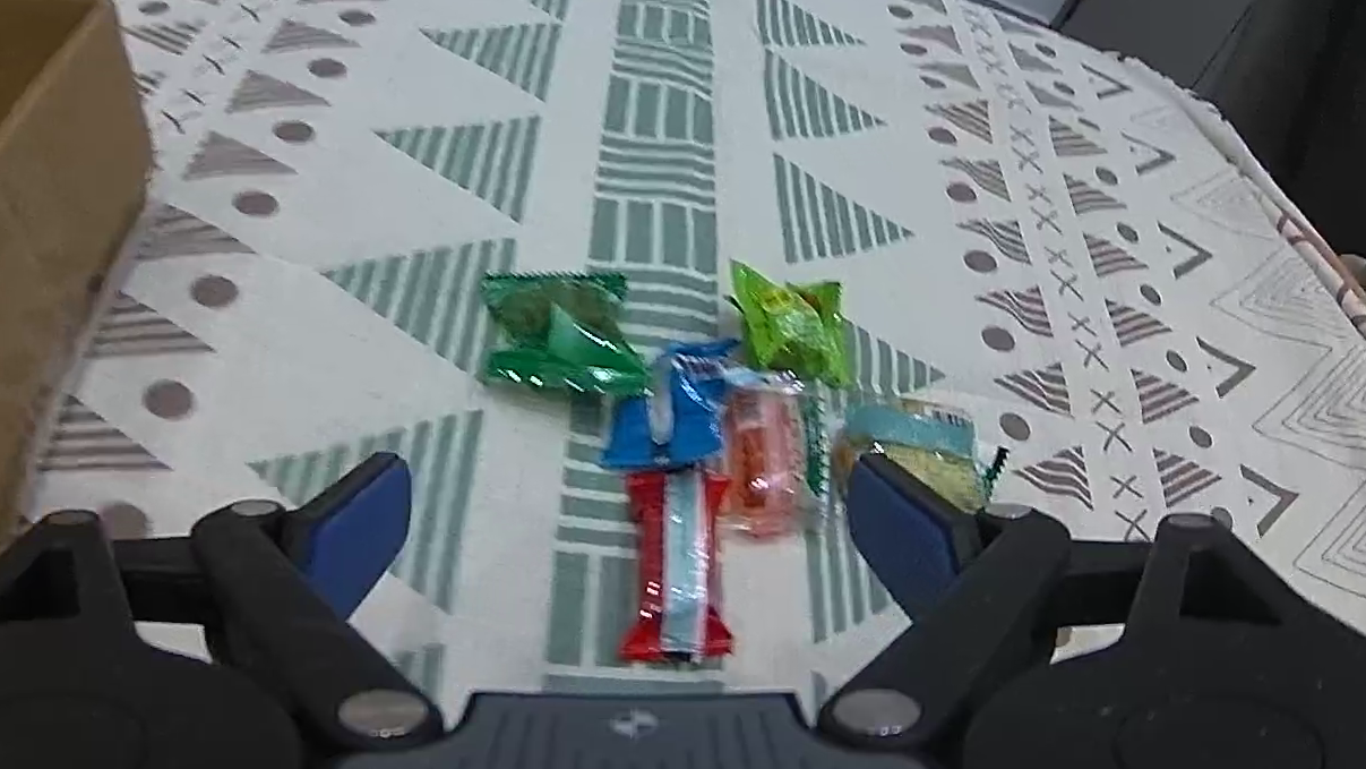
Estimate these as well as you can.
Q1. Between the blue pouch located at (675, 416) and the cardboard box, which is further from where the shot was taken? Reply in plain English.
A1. The blue pouch sits farther back.

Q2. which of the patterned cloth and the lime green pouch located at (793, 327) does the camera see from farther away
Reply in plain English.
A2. My answer is the patterned cloth.

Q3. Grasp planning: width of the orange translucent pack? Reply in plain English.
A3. Best guess: 1.2 inches.

